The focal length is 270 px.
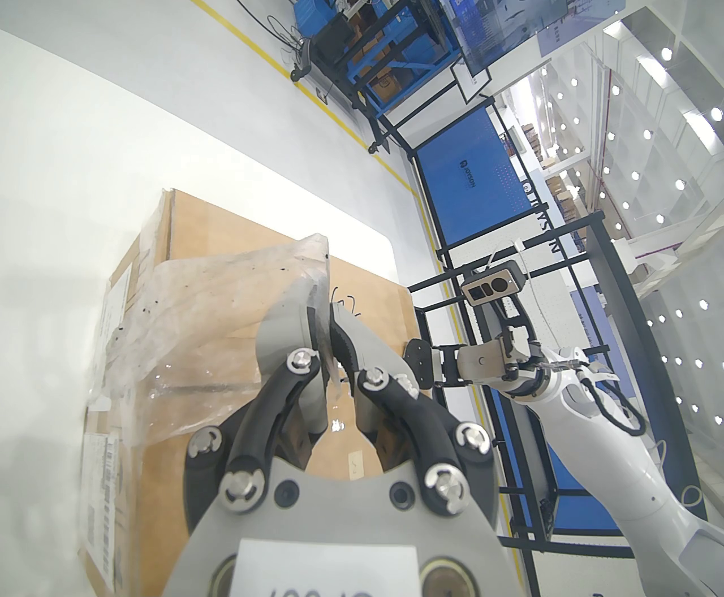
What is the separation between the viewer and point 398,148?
3425 mm

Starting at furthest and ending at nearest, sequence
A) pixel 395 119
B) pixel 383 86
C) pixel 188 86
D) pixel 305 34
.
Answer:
pixel 395 119, pixel 383 86, pixel 305 34, pixel 188 86

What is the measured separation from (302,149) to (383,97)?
182.0 cm

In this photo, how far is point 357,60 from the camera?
237.1cm

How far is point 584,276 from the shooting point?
8.058 ft

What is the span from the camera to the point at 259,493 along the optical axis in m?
0.056

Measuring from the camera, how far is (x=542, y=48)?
2524mm

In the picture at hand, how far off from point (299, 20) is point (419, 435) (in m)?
3.420

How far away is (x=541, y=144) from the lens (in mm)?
3378

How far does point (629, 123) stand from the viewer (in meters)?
2.827

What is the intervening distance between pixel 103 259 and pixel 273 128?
168.7 centimetres

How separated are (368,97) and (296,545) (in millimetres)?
3475

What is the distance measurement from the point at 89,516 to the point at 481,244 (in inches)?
133.46

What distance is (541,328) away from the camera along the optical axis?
2.574 m

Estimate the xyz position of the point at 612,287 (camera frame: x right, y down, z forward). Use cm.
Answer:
(68.7, -4.2, 65.9)

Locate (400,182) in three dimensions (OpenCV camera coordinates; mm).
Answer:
(629, -1384, 3075)

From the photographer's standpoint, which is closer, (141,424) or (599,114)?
(141,424)

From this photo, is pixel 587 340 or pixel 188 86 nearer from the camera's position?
pixel 188 86

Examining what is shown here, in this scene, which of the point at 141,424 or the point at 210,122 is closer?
the point at 141,424

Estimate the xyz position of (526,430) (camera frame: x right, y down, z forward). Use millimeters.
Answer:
(536, 375, 775)

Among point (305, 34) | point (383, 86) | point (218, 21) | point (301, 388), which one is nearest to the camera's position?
point (301, 388)

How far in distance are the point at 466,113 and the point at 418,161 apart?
759 millimetres

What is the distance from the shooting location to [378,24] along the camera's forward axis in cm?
194.4
